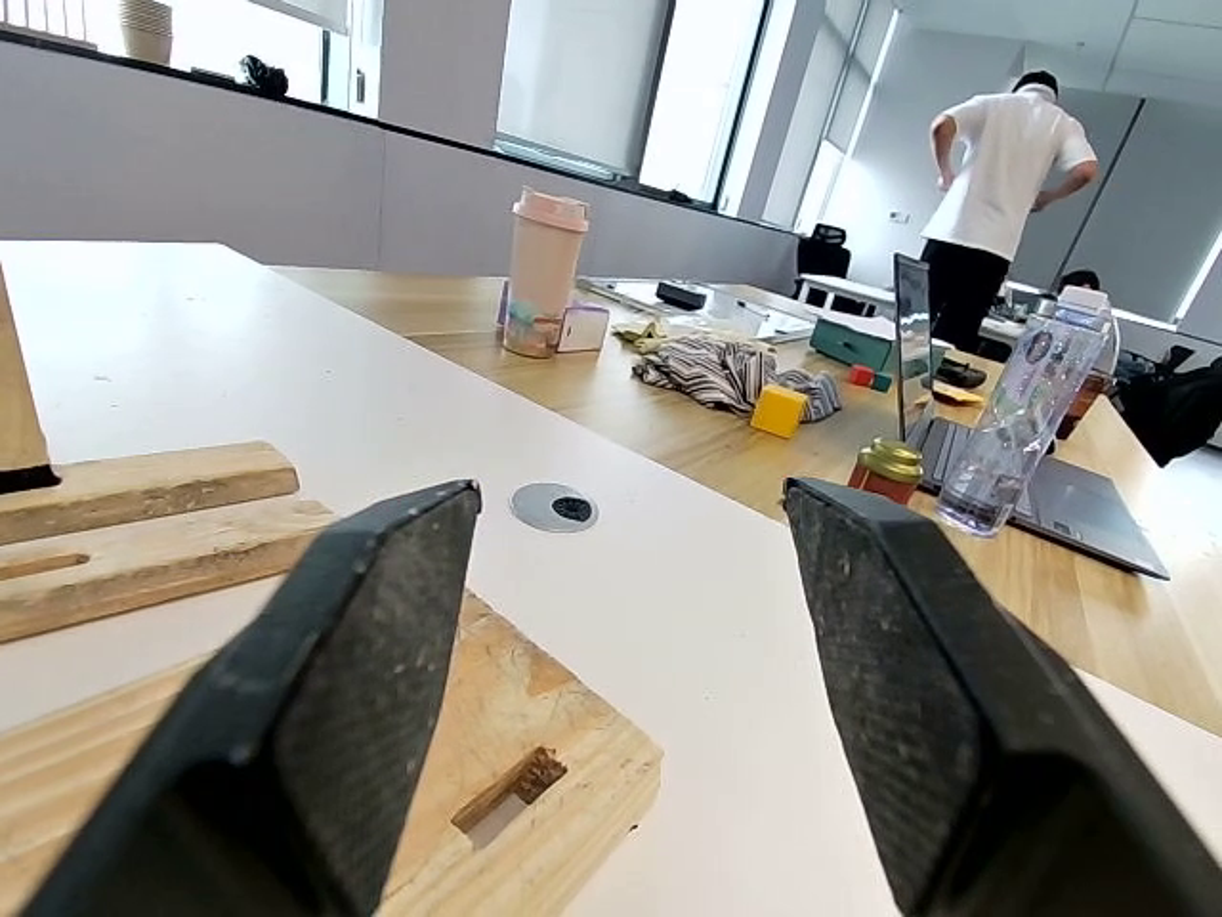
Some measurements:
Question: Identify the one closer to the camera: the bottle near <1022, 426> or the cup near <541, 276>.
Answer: bottle

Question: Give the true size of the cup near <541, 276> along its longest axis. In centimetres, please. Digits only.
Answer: 18.4

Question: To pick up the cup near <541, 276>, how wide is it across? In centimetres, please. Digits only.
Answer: 7.4

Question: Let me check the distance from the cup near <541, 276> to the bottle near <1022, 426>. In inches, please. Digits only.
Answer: 20.3

